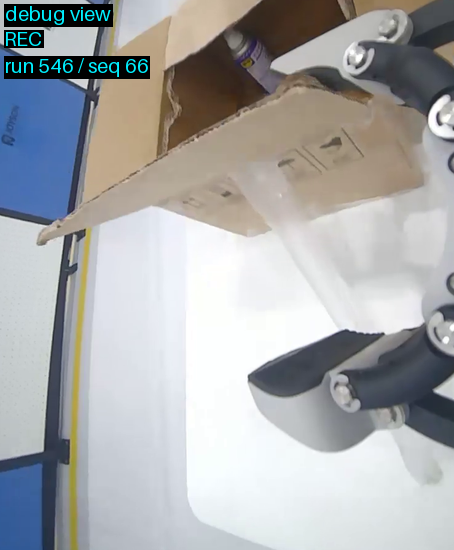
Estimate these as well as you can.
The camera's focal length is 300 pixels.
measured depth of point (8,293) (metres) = 1.99
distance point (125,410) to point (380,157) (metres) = 1.79
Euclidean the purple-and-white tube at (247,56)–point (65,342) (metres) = 2.35
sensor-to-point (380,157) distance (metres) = 0.21
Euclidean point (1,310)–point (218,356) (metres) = 2.05
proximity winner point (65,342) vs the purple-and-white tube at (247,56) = purple-and-white tube at (247,56)
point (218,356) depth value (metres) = 0.44
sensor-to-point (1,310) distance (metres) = 1.95
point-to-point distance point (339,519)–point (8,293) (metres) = 2.25
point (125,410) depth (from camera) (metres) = 1.68
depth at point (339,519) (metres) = 0.30
